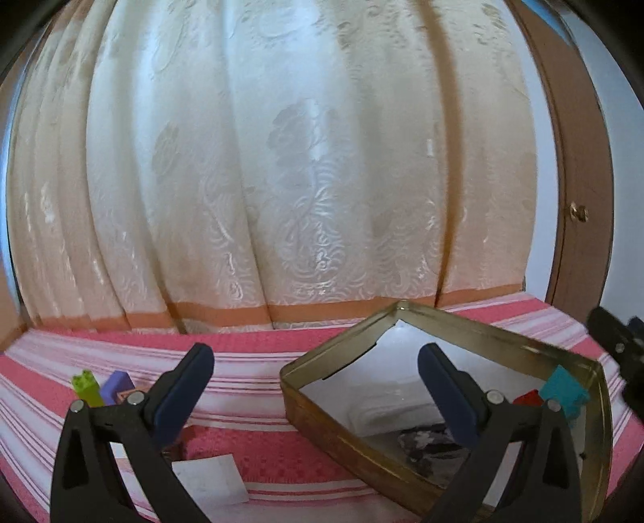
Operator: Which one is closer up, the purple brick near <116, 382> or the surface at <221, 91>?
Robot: purple brick near <116, 382>
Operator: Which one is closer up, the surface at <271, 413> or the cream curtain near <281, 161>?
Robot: surface at <271, 413>
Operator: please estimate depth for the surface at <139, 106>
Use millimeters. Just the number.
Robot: 237
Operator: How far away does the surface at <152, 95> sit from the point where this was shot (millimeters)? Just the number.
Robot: 235
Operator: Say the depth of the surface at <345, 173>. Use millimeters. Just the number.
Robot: 278
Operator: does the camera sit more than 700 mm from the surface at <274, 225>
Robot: Nope.
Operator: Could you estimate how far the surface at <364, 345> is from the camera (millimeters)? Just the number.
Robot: 274
